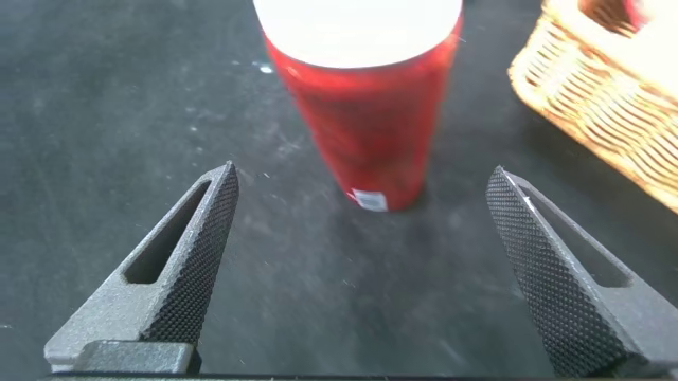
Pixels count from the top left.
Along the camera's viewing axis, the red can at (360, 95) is 9.1 centimeters out.
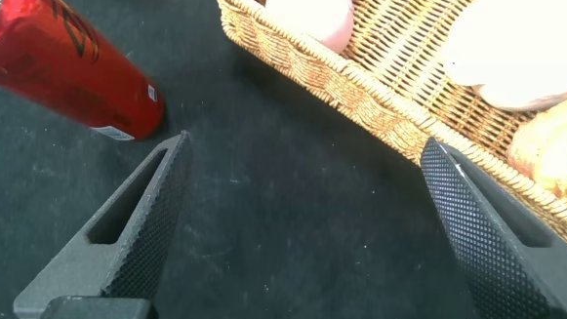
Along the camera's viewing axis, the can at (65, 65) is 15.8 centimeters out.
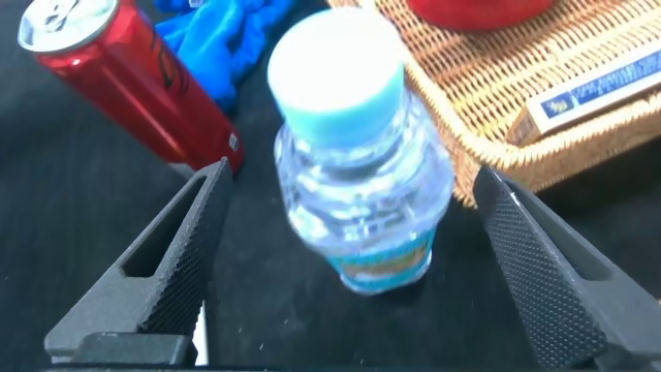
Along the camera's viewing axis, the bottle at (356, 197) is 9.8 centimeters out.
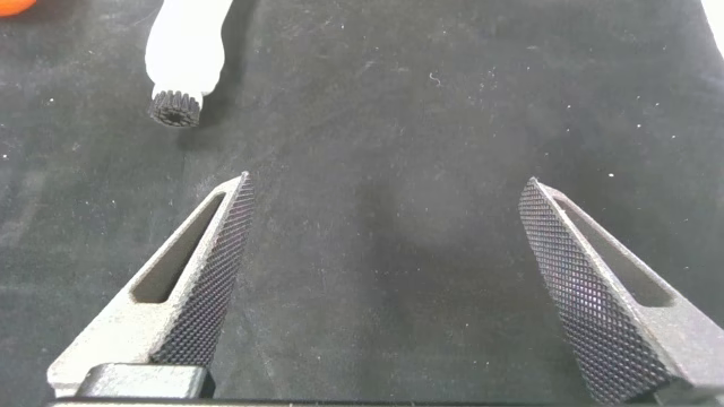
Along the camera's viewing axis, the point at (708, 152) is 24.5 centimeters out.
